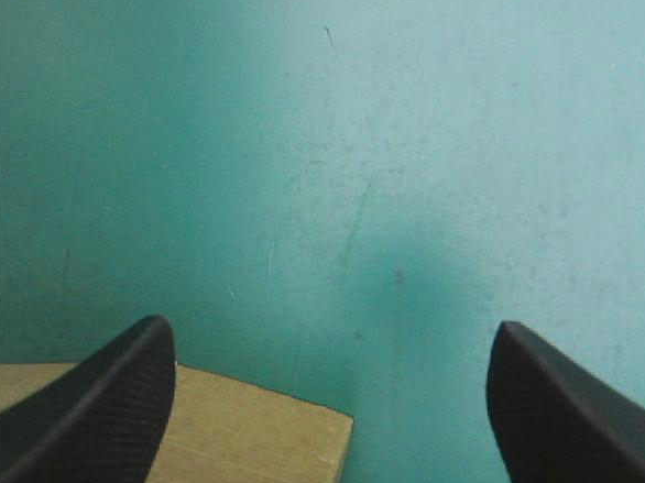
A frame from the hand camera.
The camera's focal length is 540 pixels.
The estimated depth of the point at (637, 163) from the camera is 27 cm.
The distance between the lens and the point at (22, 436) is 7 cm.
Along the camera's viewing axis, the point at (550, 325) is 28 cm out.
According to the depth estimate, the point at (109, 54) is 32 cm from the camera.
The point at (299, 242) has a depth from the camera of 30 cm.
